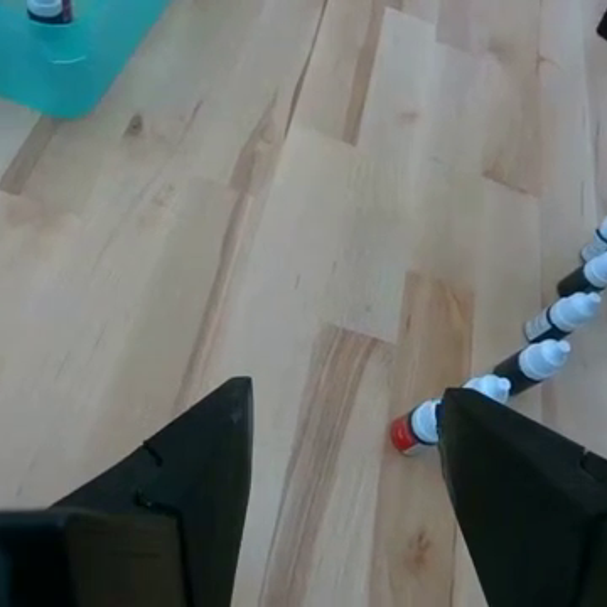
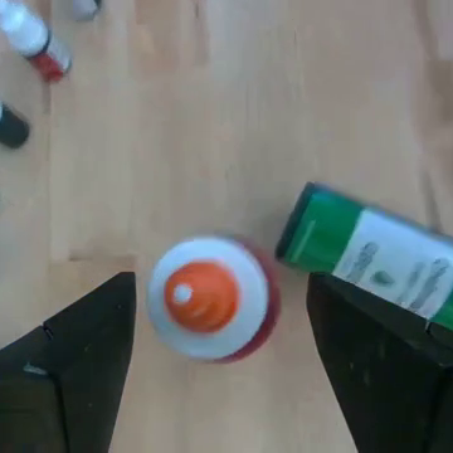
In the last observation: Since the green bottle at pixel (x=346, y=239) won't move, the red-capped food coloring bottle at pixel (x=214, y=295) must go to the right in the image to meet it.
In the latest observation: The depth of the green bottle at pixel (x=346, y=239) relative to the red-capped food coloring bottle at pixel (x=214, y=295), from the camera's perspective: farther.
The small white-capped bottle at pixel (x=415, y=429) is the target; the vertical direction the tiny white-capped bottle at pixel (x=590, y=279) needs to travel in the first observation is down.
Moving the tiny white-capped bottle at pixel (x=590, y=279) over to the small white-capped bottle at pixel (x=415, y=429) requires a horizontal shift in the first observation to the left.
